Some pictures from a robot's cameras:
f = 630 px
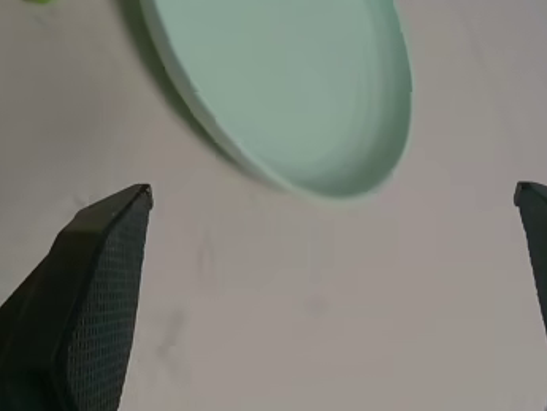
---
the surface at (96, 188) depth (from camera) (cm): 21.0
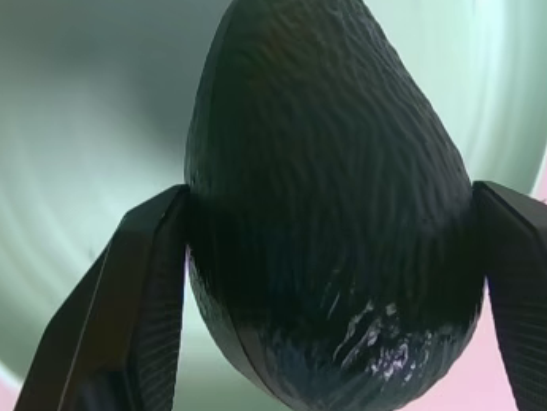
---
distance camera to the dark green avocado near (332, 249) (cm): 9.5
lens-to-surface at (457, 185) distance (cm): 10.6
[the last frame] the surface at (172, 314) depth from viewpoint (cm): 10.4
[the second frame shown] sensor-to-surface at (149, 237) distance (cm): 9.9
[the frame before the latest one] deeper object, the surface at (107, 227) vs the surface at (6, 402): surface at (107, 227)
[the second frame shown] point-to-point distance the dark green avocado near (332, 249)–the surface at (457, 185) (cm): 2.7
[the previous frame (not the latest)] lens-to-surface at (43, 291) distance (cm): 9.0
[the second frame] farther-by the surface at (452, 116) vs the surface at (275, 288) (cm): 10.6
